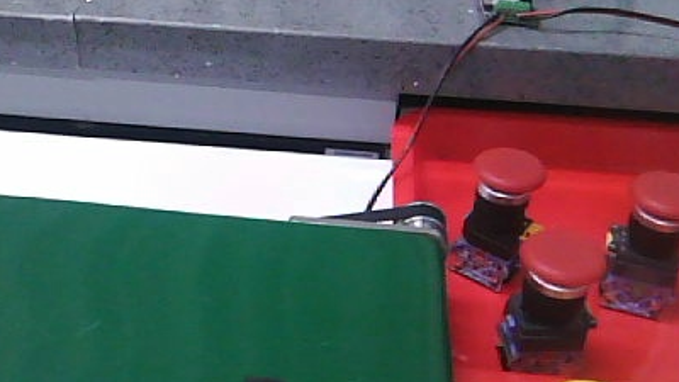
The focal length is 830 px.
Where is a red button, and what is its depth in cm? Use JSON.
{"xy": [513, 172], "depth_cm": 44.4}
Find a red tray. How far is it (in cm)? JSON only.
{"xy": [591, 155], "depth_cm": 56.8}
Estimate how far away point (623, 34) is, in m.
0.534
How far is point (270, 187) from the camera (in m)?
0.566
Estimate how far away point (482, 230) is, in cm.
46.6
